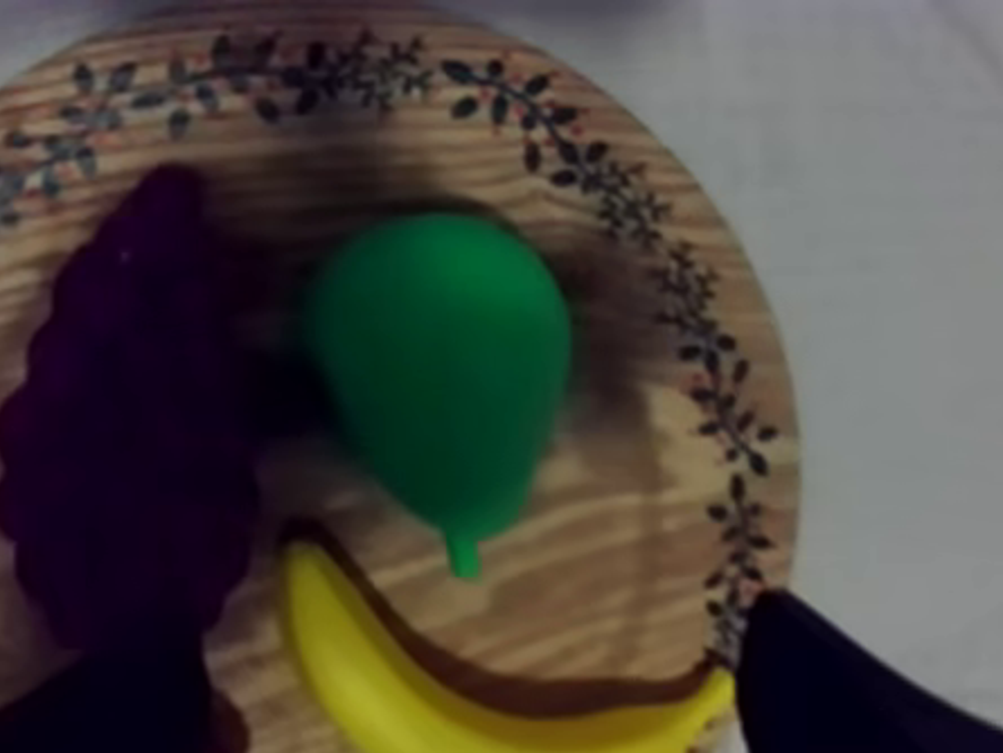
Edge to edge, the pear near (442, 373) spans 6 cm.
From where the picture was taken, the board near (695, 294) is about 25 cm away.
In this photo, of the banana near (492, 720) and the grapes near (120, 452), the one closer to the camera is the grapes.
